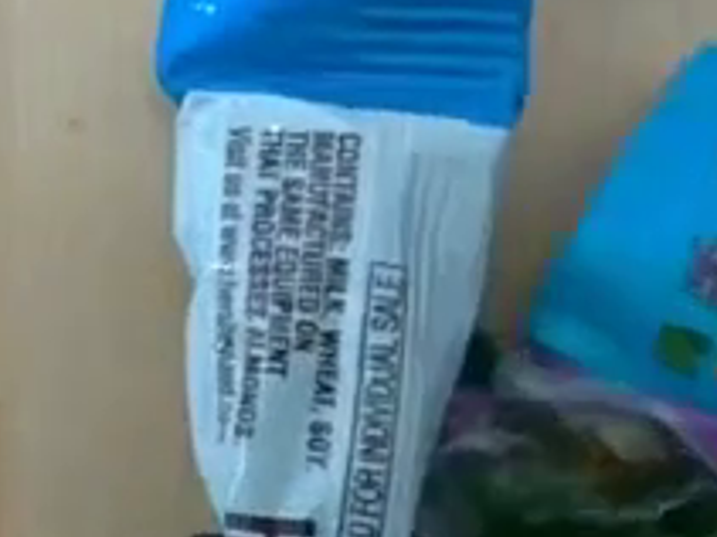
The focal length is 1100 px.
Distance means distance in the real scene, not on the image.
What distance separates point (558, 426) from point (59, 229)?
0.170ft

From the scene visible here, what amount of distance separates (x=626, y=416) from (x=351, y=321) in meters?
0.030

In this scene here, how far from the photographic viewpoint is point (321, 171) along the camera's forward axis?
0.302 ft

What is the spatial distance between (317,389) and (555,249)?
0.120 feet

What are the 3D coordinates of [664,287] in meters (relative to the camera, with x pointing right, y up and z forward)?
(0.028, -0.002, 0.107)

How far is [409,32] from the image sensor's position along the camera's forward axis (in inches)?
3.78

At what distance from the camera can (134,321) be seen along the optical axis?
0.110 meters

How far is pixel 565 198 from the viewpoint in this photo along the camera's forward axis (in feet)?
0.383

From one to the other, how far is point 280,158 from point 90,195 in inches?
1.05

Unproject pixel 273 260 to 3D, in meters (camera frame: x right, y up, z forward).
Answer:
(-0.007, 0.001, 0.091)

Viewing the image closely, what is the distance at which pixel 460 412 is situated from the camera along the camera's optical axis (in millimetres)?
104

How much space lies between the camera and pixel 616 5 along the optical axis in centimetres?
11.8

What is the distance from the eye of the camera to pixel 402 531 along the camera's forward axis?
89 millimetres

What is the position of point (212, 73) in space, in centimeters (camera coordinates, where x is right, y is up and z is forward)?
(-1.3, 1.7, 9.6)

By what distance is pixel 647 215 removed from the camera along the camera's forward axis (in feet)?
0.354

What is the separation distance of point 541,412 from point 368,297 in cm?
2.3

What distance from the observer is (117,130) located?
110mm

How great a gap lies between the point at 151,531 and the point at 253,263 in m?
0.035
